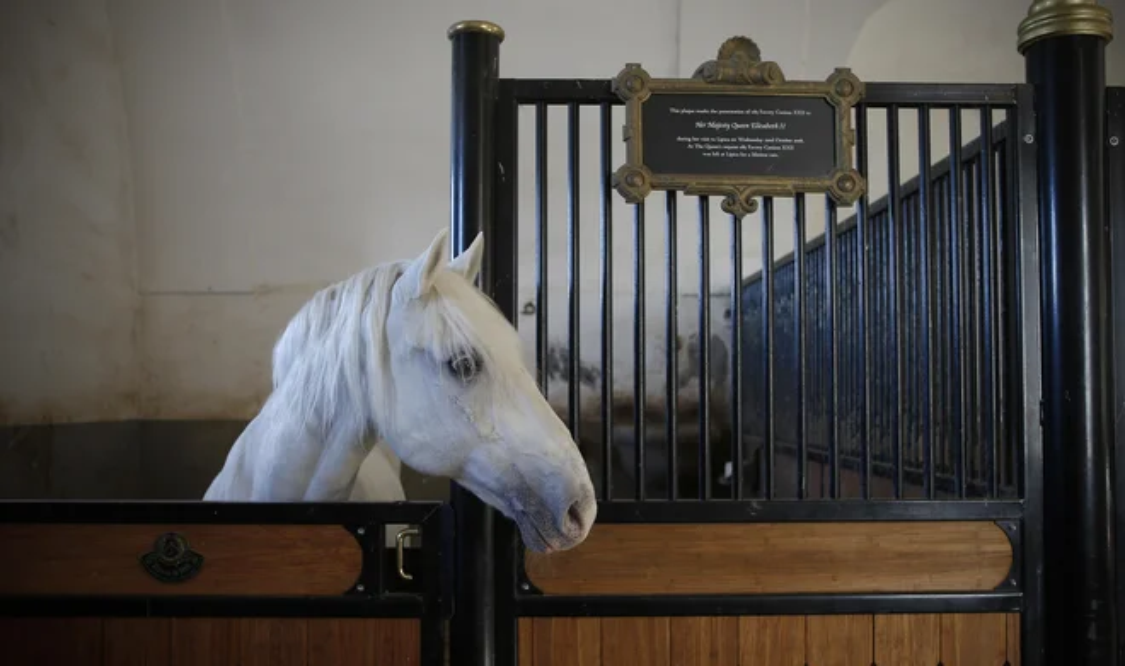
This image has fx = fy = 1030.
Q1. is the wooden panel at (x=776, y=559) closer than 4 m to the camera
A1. yes

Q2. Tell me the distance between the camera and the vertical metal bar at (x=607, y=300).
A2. 2.35 m

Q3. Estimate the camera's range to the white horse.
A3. 2.11 m

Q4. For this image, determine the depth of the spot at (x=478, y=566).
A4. 2.18 m

